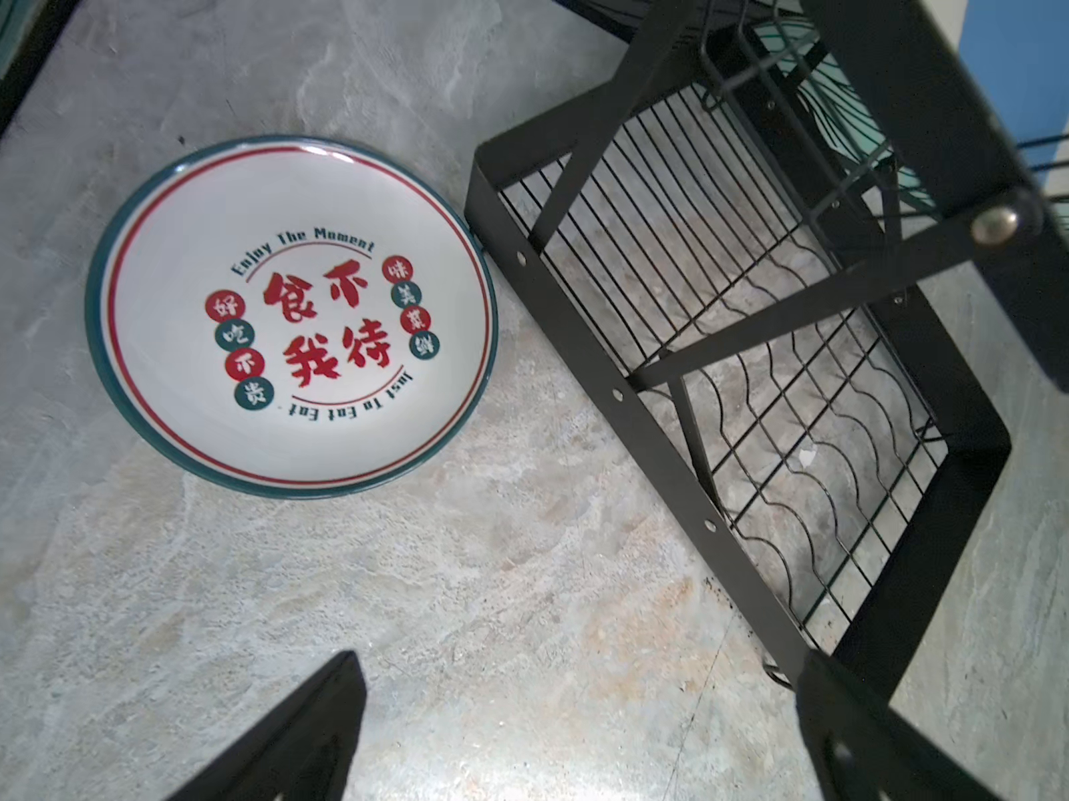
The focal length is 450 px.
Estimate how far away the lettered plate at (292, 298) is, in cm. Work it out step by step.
True span ≈ 19.6 cm
Opposite edges: (279, 496), (303, 138)
Span in the image = √((303 - 279)² + (496 - 138)²) = 359 px
Distance = focal length · true span / span in the image = 450 · 19.6 / 359 = 24.6 cm
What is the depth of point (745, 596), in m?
0.295
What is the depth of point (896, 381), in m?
0.420
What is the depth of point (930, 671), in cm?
40.1
